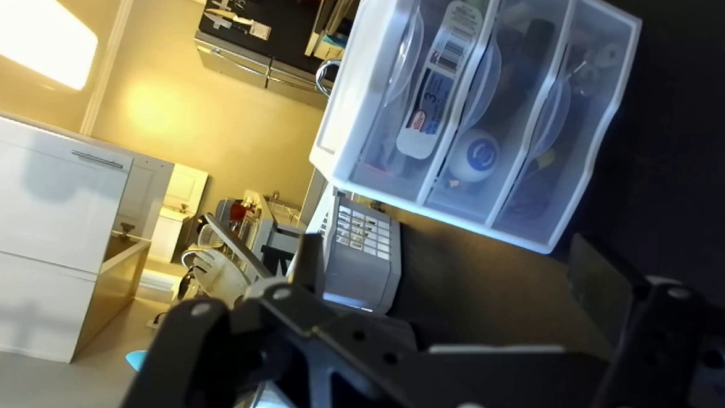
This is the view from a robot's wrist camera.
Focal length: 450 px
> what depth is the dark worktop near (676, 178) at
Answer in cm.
24.3 cm
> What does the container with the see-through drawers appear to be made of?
It appears to be made of plastic.
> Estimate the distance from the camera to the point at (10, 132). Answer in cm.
145.5 cm
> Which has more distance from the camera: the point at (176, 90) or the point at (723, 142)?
the point at (176, 90)
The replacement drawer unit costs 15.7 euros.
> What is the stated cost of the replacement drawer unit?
15.7 euros
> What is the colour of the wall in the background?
The wall in the background is yellow.
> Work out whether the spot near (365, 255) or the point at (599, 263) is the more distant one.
the spot near (365, 255)
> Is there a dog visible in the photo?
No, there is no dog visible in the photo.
